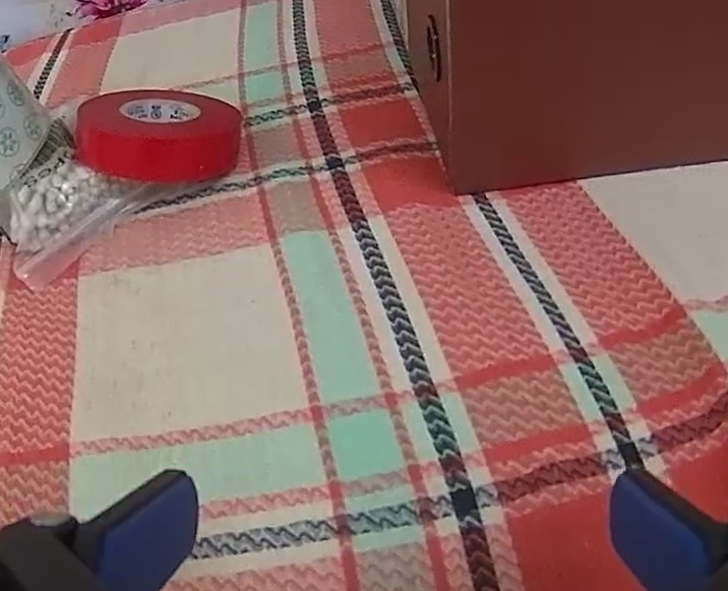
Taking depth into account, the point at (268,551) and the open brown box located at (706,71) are 22 cm apart.
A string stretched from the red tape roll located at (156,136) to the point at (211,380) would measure 11 cm.
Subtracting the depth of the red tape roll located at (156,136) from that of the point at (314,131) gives 5 cm.
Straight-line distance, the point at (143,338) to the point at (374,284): 8 cm.
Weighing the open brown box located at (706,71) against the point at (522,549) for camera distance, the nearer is the point at (522,549).
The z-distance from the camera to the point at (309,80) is 36 cm.
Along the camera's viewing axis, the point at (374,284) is 26 cm out.
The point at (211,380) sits 24 cm from the camera.
